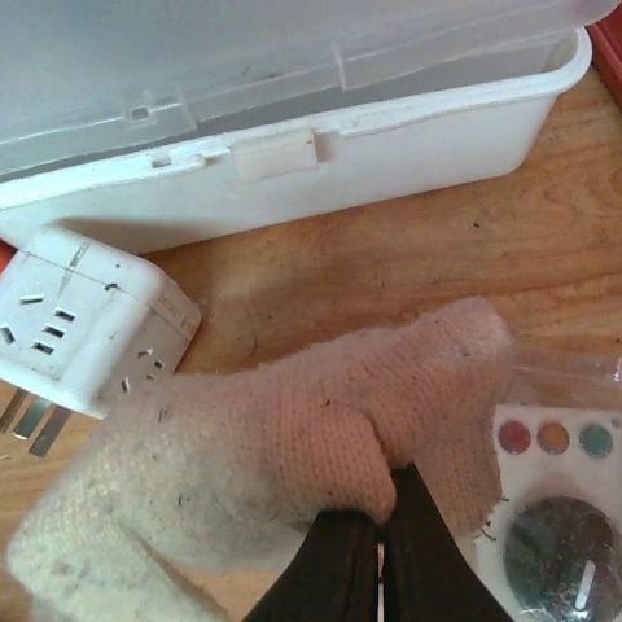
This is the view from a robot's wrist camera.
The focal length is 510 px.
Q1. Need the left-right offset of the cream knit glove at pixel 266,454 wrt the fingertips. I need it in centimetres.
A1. From here, 1.7 cm left.

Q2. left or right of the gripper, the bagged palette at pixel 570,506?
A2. From what I can see, right.

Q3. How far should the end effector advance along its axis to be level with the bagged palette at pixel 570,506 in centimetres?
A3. Looks like 4.5 cm.

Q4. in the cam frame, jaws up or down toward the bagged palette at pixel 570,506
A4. It's down.

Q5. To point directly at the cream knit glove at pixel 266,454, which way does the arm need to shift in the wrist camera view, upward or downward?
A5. Direction: up.

